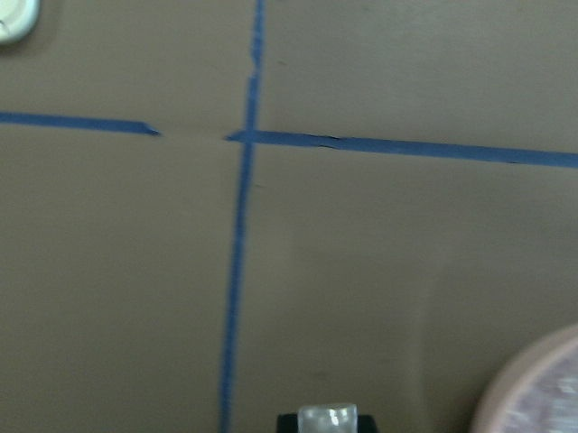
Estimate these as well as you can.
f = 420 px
Q1. I'd like to know the distance between the spot at (251, 380) and the spot at (14, 109). (in centimeters) Tell me briefly.
A1. roughly 30.4 cm

Q2. 80 cm — is the spot at (324, 215) closer than that to the camera?
A2. Yes.

Q3. For this image, determine the depth of the spot at (251, 380). (in centimeters) Answer in a sentence.
A3. It's roughly 31.6 cm from the lens.

